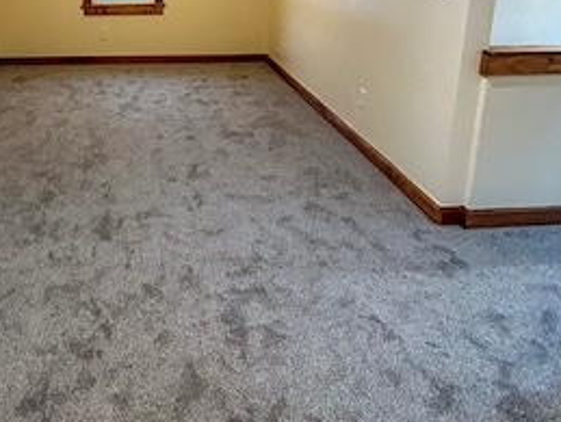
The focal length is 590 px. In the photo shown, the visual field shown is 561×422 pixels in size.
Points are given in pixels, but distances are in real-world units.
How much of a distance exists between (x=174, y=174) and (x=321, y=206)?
85 centimetres

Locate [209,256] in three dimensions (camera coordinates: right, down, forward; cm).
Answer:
(-32, 17, 255)

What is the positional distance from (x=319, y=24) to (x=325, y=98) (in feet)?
1.88

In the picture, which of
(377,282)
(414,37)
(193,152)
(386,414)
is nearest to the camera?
(386,414)

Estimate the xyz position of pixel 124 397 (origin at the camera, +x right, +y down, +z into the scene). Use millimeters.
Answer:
(-469, 522, 1793)

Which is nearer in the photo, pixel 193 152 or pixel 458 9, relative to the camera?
pixel 458 9

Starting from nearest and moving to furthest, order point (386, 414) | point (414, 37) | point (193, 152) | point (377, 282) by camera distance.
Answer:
point (386, 414) → point (377, 282) → point (414, 37) → point (193, 152)

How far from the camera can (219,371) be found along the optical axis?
1948mm

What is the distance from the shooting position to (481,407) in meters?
1.95

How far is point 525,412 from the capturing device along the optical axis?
1.97m

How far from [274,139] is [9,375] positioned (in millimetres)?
2515

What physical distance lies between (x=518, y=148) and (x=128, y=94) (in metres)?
3.10

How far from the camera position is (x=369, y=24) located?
3.59m

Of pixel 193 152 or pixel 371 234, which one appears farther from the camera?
pixel 193 152

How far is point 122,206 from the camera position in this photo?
2.91 meters

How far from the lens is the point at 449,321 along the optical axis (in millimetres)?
2322

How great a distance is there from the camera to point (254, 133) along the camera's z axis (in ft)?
13.4

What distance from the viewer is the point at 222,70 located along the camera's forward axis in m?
5.75

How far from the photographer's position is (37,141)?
3671 millimetres

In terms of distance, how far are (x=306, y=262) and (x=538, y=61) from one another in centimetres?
131

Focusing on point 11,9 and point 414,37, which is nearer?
point 414,37

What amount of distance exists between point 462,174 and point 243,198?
103 cm

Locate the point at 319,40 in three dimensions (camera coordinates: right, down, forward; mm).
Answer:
(278, -1327, 4486)
